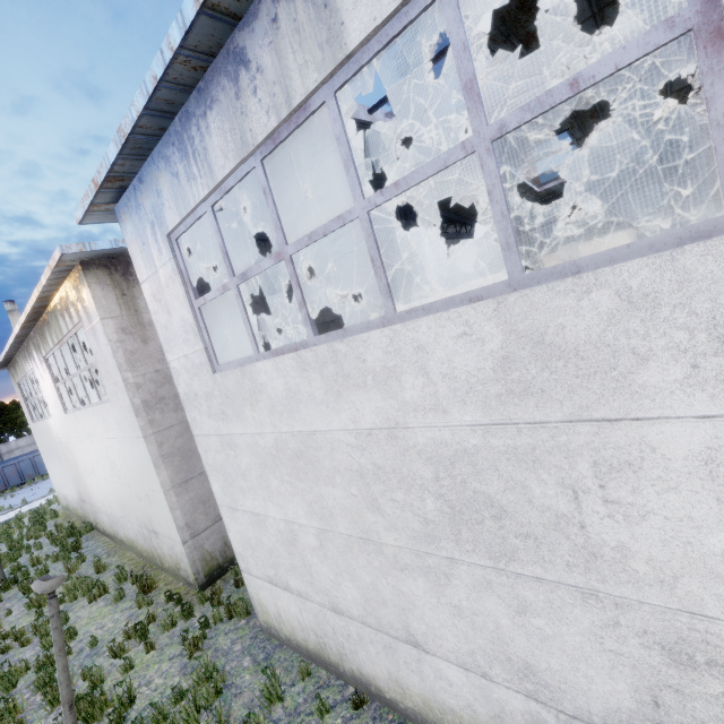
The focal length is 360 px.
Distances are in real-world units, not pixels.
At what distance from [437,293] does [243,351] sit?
27.8 feet

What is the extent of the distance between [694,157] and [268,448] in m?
17.6

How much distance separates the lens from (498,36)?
5176 mm

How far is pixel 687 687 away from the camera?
2.47 m

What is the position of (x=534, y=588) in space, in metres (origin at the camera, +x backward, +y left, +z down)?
(-3.00, -1.43, 1.88)

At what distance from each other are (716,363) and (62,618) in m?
13.1

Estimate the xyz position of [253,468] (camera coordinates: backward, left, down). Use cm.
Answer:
(-539, 161, 159)

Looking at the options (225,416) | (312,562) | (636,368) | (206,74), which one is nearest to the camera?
(636,368)

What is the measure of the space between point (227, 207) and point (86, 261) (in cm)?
347

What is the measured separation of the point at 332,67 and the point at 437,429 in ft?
10.2

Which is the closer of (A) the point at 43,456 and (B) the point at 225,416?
(B) the point at 225,416

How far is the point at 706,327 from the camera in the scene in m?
1.94

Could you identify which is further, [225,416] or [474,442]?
[225,416]

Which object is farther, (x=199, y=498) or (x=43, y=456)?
(x=43, y=456)

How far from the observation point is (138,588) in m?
9.03

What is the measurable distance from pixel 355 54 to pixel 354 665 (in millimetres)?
7020

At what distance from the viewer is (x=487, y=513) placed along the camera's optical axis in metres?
3.09

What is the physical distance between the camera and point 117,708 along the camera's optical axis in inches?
225

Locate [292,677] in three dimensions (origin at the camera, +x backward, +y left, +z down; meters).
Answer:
(-5.70, 1.10, 4.96)

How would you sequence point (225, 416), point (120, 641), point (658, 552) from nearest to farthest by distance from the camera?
point (658, 552) → point (225, 416) → point (120, 641)

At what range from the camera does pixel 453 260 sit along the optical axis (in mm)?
14945

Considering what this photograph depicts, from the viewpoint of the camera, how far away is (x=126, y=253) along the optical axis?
8.38m

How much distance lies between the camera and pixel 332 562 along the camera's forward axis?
15.6 ft
